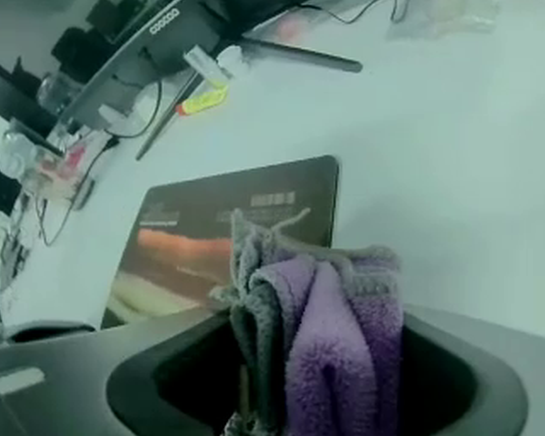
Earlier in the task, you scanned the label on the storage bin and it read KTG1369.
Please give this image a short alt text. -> Purple and grey cloth at a robot gripper over a cluttered pale desk.
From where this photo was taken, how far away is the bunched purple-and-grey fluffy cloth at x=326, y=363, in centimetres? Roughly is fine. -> Roughly 7 cm.
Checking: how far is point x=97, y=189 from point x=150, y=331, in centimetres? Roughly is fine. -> ~46 cm
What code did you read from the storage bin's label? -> The storage bin's label read KTG1369.
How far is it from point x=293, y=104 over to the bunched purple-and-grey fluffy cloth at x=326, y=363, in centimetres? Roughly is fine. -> 20 cm or so.
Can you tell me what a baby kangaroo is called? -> A baby kangaroo is called a joey.
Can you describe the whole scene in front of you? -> My gripper is at the bottom of the view, with a bunched purple and grey fluffy cloth at its opening. Beyond it is a pale tabletop with a dark rectangular mat or box that has an orange and cream picture on it. Farther back are a monitor on a stand, some cables, a yellow and red item and other clutter.
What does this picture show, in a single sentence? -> It shows a fluffy purple and grey cloth at my gripper, above a pale table with a dark printed rectangle, a monitor and scattered small items.
